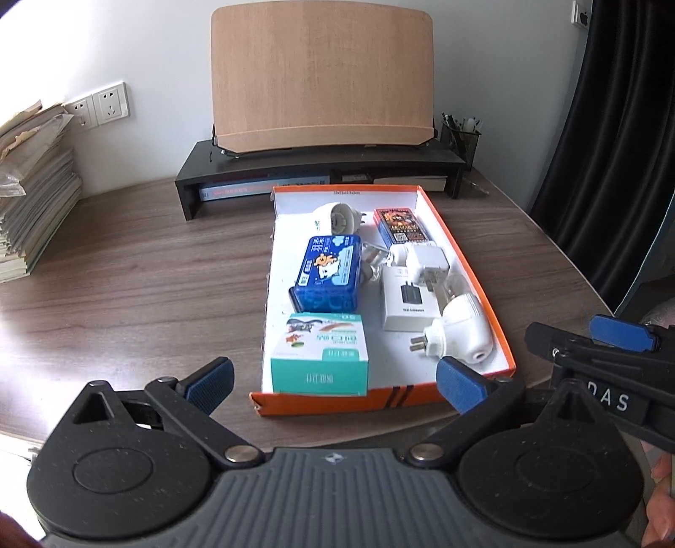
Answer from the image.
### Judging from the image, how far is point (x=345, y=467) from point (x=276, y=409) (millimetres)?
205 mm.

### Where in the image can you see a wooden desk? It may not be in the frame, in which case answer "missing".
(x=126, y=274)

### How much distance separates the camera from point (x=362, y=43) (millimetres)?
414 mm.

### Give a pixel on a charger box, and its distance along the optical axis in millimetres. It may not be in the frame, in which case answer "missing".
(x=402, y=304), 318 mm

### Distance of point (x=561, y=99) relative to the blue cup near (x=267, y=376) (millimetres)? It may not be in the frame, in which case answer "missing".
missing

